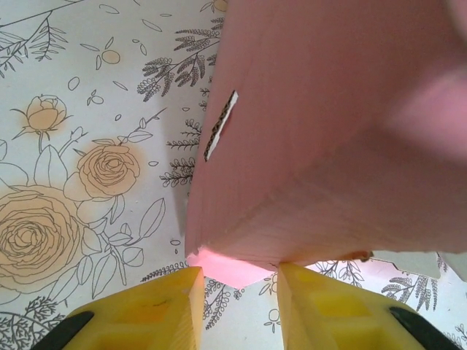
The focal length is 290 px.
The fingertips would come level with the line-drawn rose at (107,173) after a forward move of 5 centimetres.
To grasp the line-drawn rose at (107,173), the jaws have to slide left.
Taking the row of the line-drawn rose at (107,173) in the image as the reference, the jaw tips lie below it.
